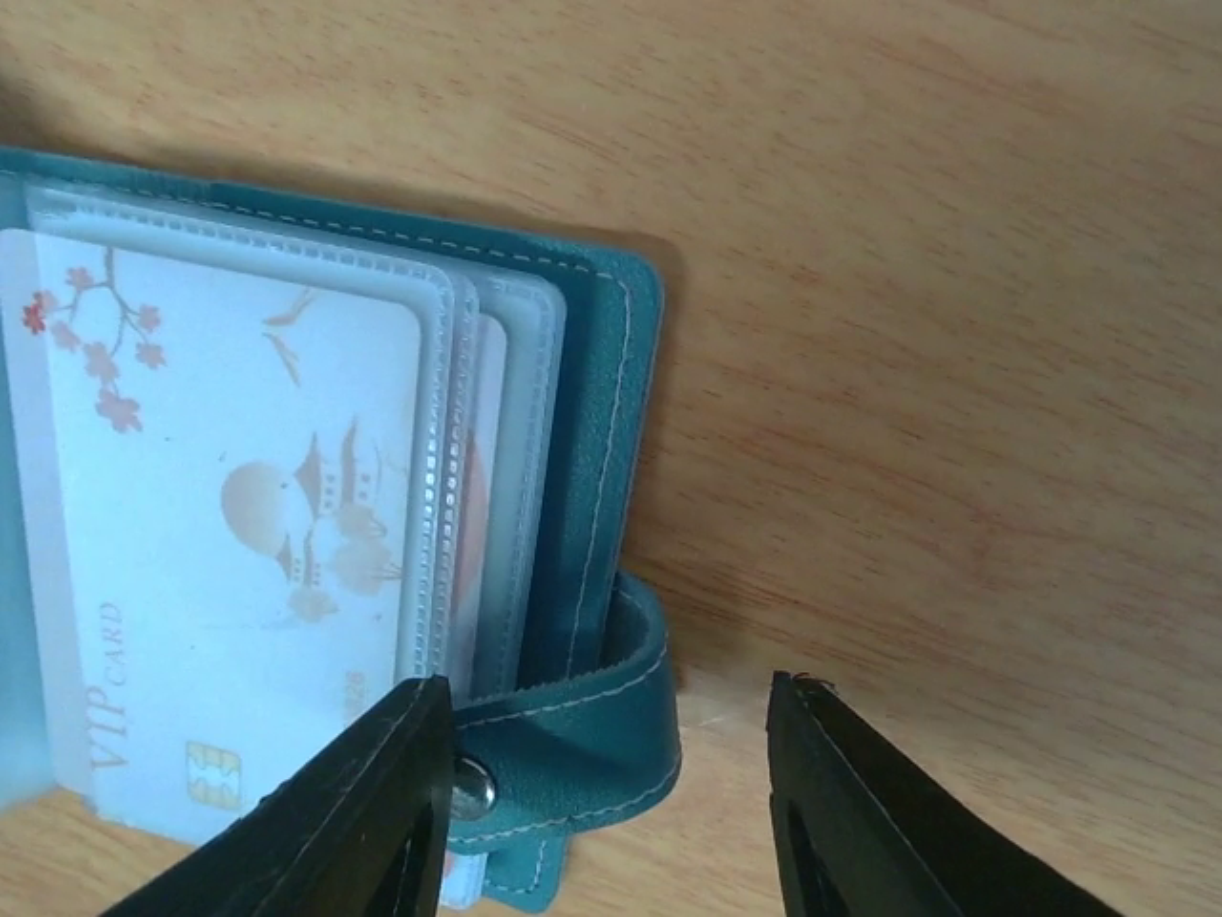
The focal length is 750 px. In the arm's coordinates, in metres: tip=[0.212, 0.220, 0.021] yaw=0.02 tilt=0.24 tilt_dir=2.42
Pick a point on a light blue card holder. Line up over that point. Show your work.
Light blue card holder: at (579, 746)
Where the gripper would land: (610, 719)
Error right in the picture ≈ -0.002 m
Error up in the picture ≈ -0.001 m
Picture right, in the arm's axes = (cos(yaw), sin(yaw)) = (cos(0.02), sin(0.02)) = (1.000, 0.020)
Picture up, in the arm's axes = (-sin(yaw), cos(yaw)) = (-0.020, 1.000)
Move = error right × picture right + error up × picture up = -0.002 × (1.000, 0.020) + (-0.001) × (-0.020, 1.000) = (-0.002, -0.001) m
New position = tip + move = (0.212, 0.220) + (-0.002, -0.001) = (0.210, 0.219) m
Distance to move = √((-0.002)² + (-0.001)²) = 0.002 m
Lined up already (within 0.02 m)? 0.002 < 0.02, so yes
